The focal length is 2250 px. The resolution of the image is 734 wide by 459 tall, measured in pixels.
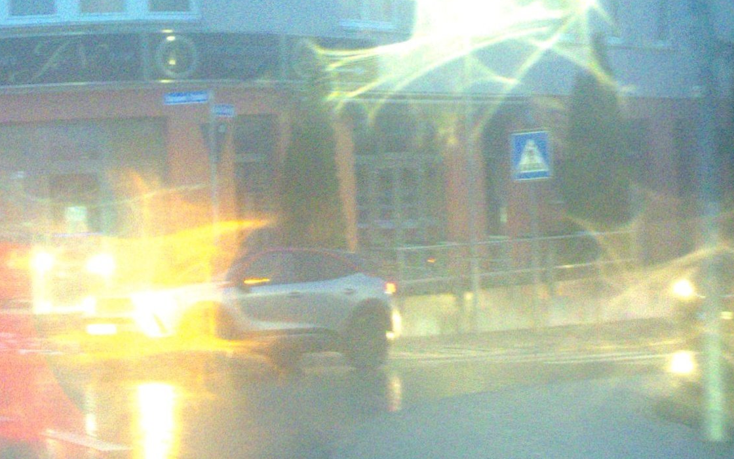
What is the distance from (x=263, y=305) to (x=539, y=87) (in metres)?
11.0

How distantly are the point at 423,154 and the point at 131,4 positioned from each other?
6.74 meters

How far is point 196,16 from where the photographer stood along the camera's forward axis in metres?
34.6

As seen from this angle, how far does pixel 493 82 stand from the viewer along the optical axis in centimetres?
4022

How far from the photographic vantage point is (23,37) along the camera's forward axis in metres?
34.1

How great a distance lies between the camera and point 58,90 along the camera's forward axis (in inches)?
1339

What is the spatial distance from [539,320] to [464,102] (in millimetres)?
4206

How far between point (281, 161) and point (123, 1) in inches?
257

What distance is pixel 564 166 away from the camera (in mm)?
35684

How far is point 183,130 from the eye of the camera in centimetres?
3210

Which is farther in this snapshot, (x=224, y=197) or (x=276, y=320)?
(x=224, y=197)

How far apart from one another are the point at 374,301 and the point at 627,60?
15.8 meters

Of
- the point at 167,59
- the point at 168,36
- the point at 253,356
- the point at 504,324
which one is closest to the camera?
the point at 253,356

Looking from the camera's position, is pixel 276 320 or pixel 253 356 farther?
pixel 253 356

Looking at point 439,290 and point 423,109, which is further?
point 423,109

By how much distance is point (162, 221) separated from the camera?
117 ft

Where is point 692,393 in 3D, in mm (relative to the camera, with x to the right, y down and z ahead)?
(2277, 1135, 15772)

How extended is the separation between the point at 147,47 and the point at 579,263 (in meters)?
11.2

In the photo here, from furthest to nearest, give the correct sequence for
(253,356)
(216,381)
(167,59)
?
(167,59), (253,356), (216,381)

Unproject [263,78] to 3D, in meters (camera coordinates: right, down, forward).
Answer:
(-1.63, -2.35, 35.14)

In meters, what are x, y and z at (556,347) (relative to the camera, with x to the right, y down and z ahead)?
(2.82, 1.74, 33.47)

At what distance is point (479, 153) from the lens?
40.0 metres

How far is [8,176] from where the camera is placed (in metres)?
34.6
